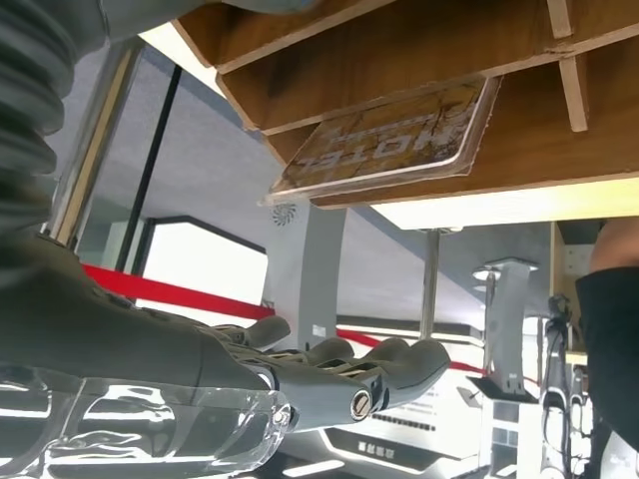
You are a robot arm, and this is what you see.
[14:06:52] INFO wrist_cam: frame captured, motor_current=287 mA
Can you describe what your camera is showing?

A grey robotic hand reaches out below a wooden divided structure holding a flat printed item in a clear sleeve, with a bright indoor space and part of a person in the background.

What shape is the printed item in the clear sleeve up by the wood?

It is a flat rectangle.

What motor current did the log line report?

The log line reported a motor current of 287 mA.

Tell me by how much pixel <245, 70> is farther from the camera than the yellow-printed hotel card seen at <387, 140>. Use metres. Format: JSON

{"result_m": 0.041}

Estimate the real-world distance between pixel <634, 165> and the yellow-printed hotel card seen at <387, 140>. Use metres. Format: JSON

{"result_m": 0.058}

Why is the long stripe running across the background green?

It's red, not green.

